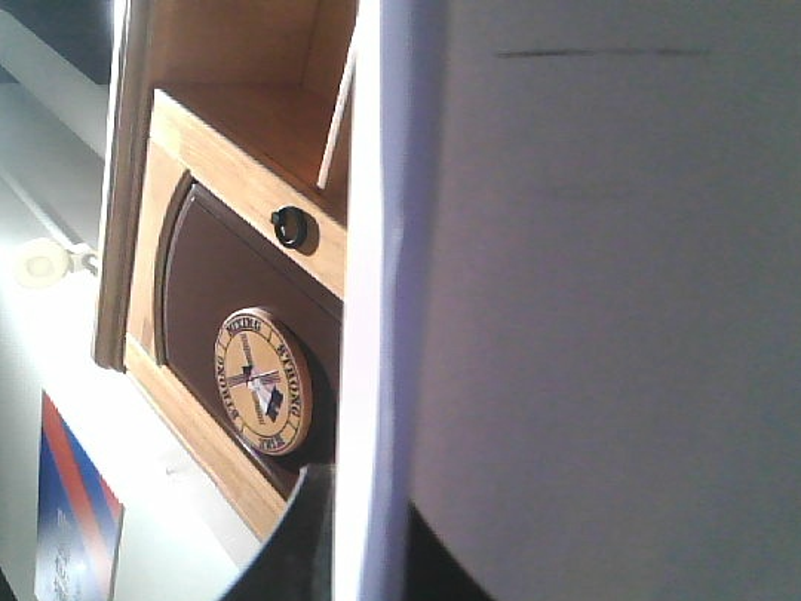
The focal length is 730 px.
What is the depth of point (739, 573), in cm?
27.6
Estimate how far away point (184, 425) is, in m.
1.142
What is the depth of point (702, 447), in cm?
26.1
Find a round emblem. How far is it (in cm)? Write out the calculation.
Location: (263, 377)
Edges: (249, 309), (278, 455)
Apparent size = sqrt((278 - 249)^2 + (455 - 309)^2) = 149 px
Actual size ≈ 18.3 cm
Distance from the camera = focal length * actual size / apparent size = 730 * 18.3 / 149 = 89.7 cm
